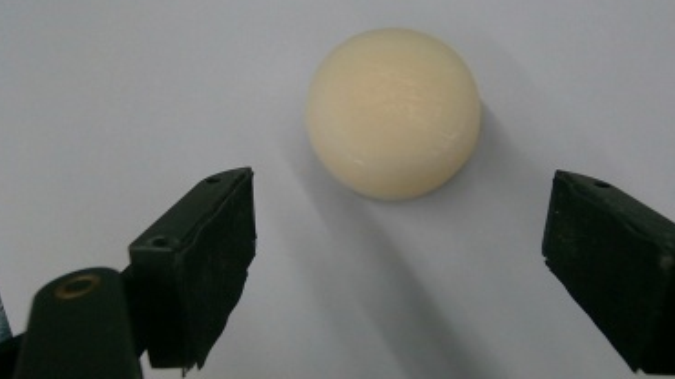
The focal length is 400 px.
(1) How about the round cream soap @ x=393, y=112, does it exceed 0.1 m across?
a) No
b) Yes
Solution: a)
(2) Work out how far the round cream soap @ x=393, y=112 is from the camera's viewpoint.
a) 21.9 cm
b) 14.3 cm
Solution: b)
